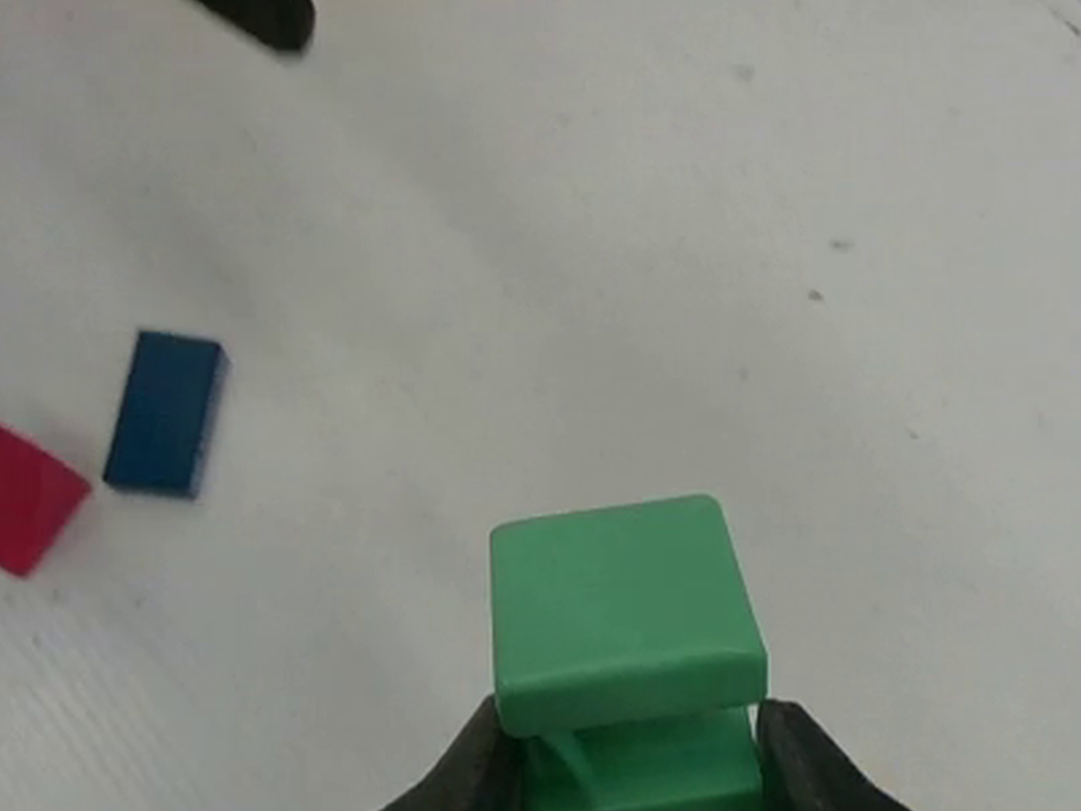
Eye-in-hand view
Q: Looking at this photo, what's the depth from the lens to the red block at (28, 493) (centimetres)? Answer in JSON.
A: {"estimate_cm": 36.2}
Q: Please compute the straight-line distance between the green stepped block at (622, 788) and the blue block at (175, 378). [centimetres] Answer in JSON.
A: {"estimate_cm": 32.3}
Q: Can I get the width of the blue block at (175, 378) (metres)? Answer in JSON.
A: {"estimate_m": 0.032}
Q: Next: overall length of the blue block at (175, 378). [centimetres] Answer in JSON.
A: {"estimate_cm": 5.8}
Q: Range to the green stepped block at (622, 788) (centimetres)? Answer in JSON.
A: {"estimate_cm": 12.7}
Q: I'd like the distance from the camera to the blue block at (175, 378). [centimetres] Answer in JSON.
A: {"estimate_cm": 38.3}
